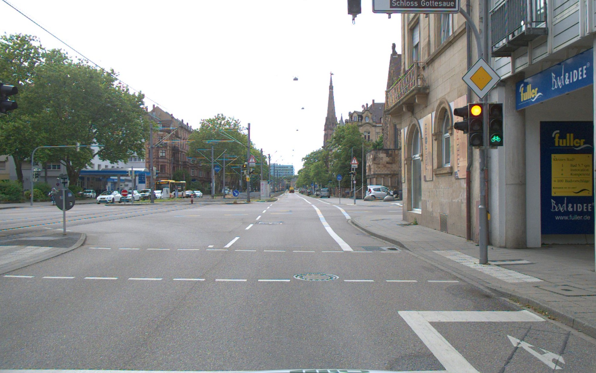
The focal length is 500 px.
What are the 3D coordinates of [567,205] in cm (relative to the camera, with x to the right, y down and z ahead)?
(652, 53, 1234)

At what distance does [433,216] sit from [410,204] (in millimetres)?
3800

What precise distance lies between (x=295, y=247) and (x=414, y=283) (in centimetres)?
557

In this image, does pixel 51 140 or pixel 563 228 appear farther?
pixel 51 140

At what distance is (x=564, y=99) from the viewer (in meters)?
12.3

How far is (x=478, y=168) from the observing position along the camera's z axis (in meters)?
13.1

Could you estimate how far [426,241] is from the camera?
13385 millimetres

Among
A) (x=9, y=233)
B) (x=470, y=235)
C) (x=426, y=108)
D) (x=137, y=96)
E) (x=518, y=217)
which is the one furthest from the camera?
(x=137, y=96)

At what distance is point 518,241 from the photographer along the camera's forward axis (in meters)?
12.1

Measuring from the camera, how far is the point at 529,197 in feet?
40.4

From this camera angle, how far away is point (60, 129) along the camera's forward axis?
219 ft

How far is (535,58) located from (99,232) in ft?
44.9

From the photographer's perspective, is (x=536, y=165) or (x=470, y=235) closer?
(x=536, y=165)

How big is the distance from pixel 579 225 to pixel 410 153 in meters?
9.28

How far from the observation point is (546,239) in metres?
12.7

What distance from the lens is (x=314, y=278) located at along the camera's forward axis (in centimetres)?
832

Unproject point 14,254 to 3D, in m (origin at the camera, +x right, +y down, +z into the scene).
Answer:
(-6.09, 1.43, 10.57)

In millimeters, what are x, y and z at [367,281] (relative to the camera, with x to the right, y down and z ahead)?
(1050, 1505, 8111)

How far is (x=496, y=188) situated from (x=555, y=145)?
175 cm

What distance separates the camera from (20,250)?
438 inches

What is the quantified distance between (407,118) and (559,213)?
9482 mm

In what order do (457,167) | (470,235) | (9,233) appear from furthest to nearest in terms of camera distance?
(9,233)
(457,167)
(470,235)

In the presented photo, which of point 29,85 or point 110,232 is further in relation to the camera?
point 29,85
